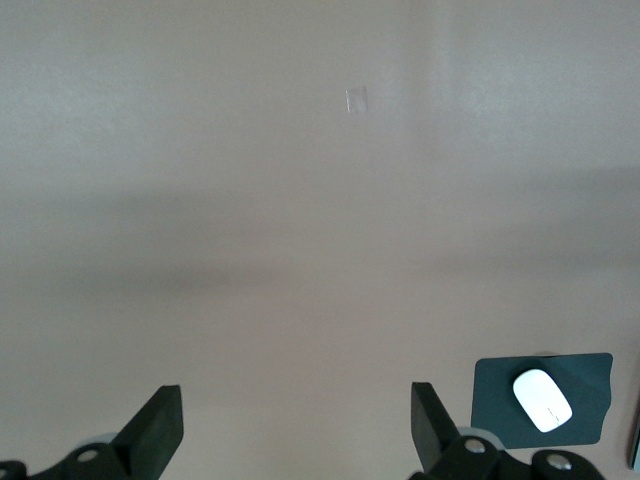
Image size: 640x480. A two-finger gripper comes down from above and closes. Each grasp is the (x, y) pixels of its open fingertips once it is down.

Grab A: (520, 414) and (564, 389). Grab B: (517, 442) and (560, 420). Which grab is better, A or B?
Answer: A

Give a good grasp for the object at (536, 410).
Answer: [[515, 409], [560, 381]]

